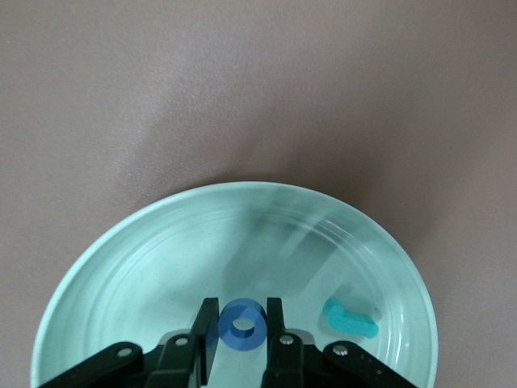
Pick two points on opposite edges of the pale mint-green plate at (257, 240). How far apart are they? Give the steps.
Real size ≈ 16.7 cm
Edge pixels: (60, 284), (423, 285)
Apparent size = √((423 - 60)² + (285 - 284)²) = 363 px
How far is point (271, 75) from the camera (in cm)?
15.4
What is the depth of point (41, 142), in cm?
14.8
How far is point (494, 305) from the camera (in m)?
0.191
